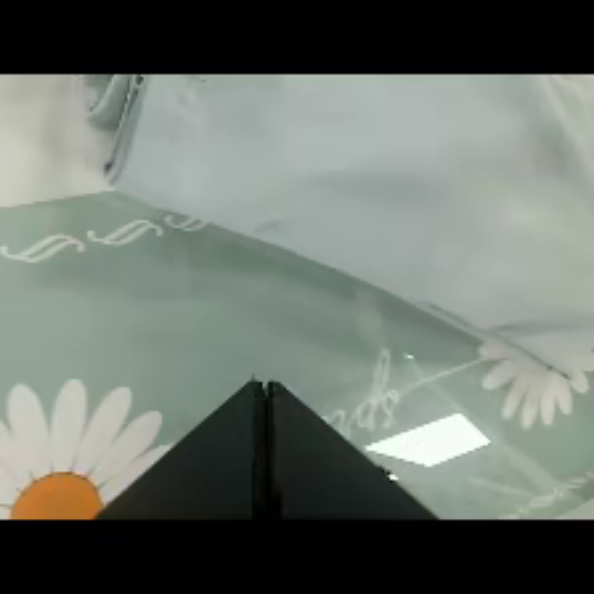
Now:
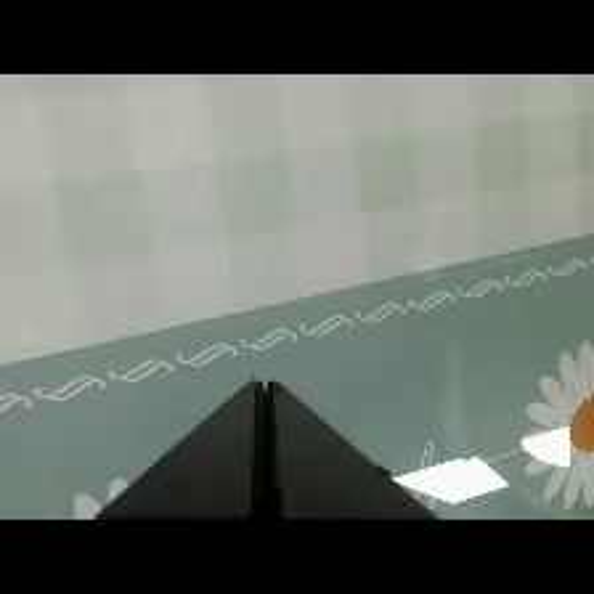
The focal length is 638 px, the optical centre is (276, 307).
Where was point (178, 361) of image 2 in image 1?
[92, 239]
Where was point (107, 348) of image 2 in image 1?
[0, 216]
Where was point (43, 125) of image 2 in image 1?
out of view
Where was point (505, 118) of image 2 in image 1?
out of view
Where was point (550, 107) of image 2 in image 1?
out of view
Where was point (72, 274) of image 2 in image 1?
out of view
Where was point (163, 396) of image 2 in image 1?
[73, 281]
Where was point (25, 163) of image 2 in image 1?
out of view
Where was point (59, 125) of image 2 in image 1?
out of view
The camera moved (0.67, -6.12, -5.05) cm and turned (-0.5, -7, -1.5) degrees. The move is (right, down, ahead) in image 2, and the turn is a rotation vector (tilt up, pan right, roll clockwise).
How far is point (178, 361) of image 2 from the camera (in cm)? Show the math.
Match in image 1: (92, 239)
Lens distortion: small
Corrected for the turn = (92, 239) rotated by (0.5, 7, 1.5) degrees = (176, 232)
Shift in y = 232 - 361 = -129 px
Pixels from centre = 232 - 307 = -75 px
Depth = (focal length × move down - pixels from centre × move ahead) / shift = (638 × (-6.12) - (-75) × (-5.05)) / (-129) = (-3904.56 - 378.75) / (-129) = -4283.31 / (-129) = 33.2 cm
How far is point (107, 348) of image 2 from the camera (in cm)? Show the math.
Match in image 1: (0, 216)
Lens distortion: small
Corrected for the turn = (0, 216) rotated by (0.5, 7, 1.5) degrees = (90, 208)
Shift in y = 208 - 348 = -140 px
Pixels from centre = 208 - 307 = -99 px
Depth = (focal length × move down - pixels from centre × move ahead) / shift = (638 × (-6.12) - (-99) × (-5.05)) / (-140) = (-3904.56 - 499.95) / (-140) = -4404.51 / (-140) = 31.5 cm
